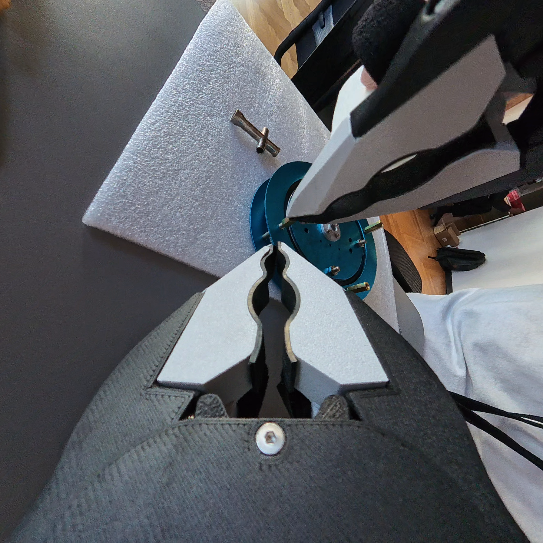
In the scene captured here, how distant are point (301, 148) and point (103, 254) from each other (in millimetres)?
211

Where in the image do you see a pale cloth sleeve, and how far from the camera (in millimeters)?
(490, 355), 273 millimeters

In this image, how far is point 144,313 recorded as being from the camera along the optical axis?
0.120 meters

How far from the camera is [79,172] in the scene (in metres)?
0.120

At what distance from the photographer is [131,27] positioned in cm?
16.4

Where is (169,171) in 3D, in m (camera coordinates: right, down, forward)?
(-0.061, -0.060, 0.147)

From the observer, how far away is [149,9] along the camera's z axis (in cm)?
17.9

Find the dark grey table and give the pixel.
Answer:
(50, 135)

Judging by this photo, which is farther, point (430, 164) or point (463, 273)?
point (463, 273)

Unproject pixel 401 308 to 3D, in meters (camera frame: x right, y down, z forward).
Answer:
(0.161, 0.045, 0.297)

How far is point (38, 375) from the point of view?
0.303 ft

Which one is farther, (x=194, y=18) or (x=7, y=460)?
(x=194, y=18)

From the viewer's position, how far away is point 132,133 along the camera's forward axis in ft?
0.468

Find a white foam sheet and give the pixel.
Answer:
[182,173]

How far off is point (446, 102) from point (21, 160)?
0.166m

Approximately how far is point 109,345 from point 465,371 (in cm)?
36.0

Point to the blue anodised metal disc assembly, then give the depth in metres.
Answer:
(320, 245), 0.179 metres

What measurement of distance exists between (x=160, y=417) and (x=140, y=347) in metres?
0.025

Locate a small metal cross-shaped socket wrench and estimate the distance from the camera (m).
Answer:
[256,134], 0.198 m

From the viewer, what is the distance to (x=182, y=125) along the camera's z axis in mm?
162

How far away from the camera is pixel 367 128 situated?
8.6 centimetres

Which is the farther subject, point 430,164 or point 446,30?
point 430,164
